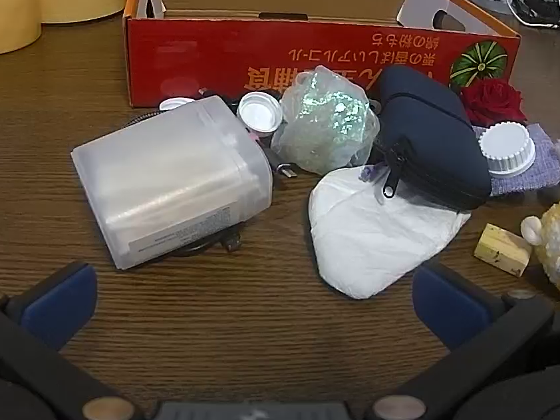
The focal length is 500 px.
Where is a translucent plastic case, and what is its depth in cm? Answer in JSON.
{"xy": [173, 178], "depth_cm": 22.1}
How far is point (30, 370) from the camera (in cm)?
6.6
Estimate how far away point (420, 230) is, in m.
0.255
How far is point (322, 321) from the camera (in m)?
0.213
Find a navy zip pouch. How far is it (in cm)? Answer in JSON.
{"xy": [432, 138], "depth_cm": 27.0}
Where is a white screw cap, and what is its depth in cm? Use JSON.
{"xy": [509, 148], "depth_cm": 29.2}
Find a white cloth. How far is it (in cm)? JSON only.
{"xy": [379, 231], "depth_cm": 24.8}
